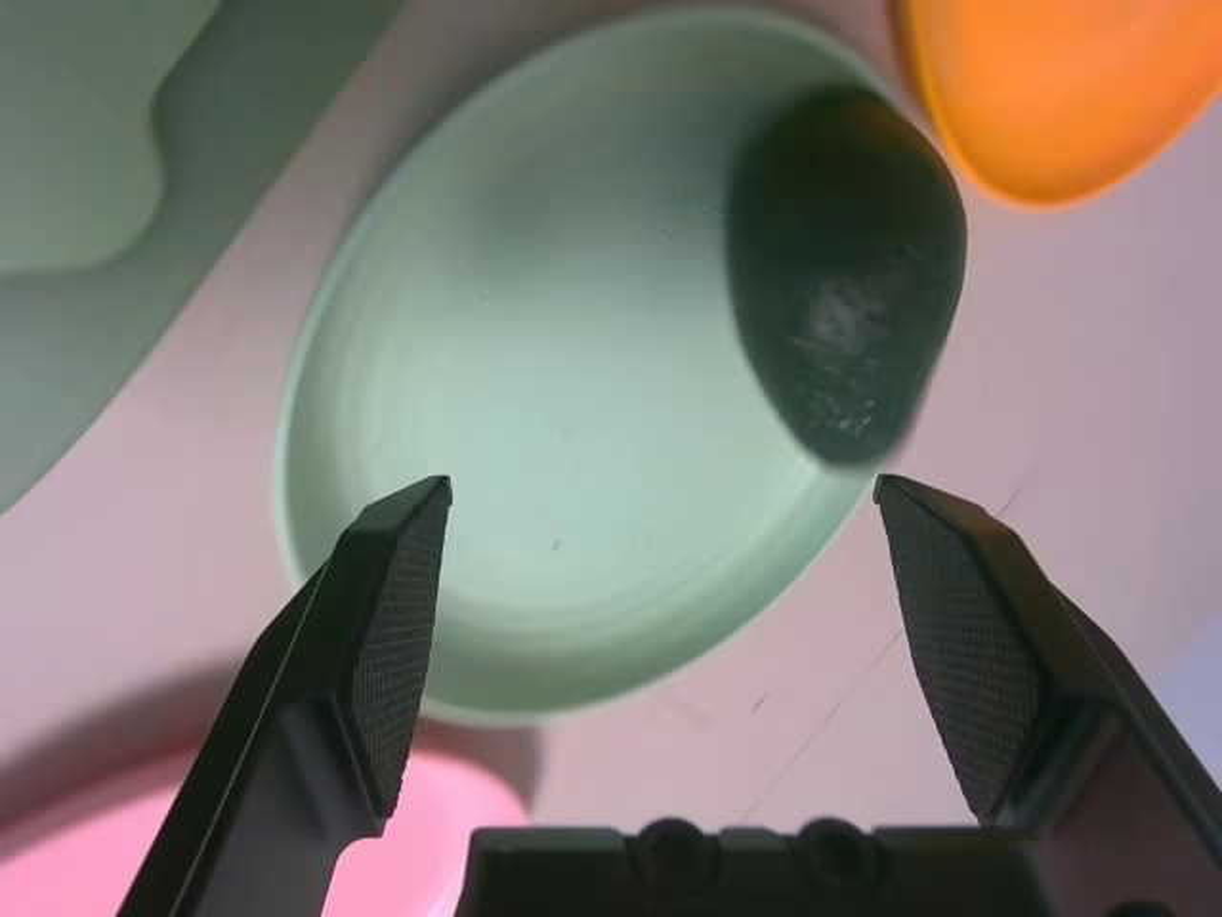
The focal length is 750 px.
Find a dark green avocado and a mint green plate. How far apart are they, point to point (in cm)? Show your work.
Dark green avocado: pixel (844, 266), depth ≈ 17.9 cm
Mint green plate: pixel (516, 438), depth ≈ 19.5 cm
Gap across the image ≈ 9.0 cm
Depth gap = 19.5 - 17.9 = 1.6 cm
Straight-line distance = sqrt(gap across the image^2 + depth gap^2) = sqrt(9.0^2 + 1.6^2) = 9.1 cm
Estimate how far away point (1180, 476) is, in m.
0.436
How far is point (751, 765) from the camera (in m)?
0.356
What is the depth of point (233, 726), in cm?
7.5
